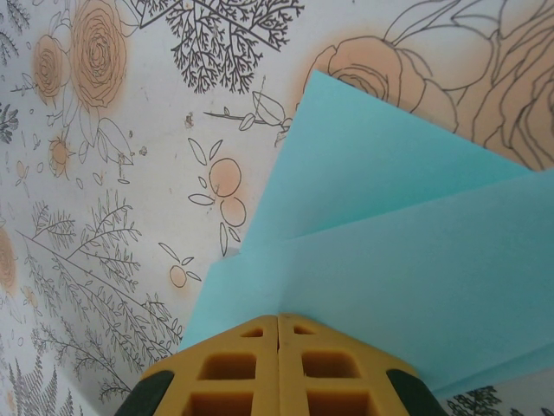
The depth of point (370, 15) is 6.9cm.
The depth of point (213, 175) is 10.1cm.
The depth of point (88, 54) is 13.1cm.
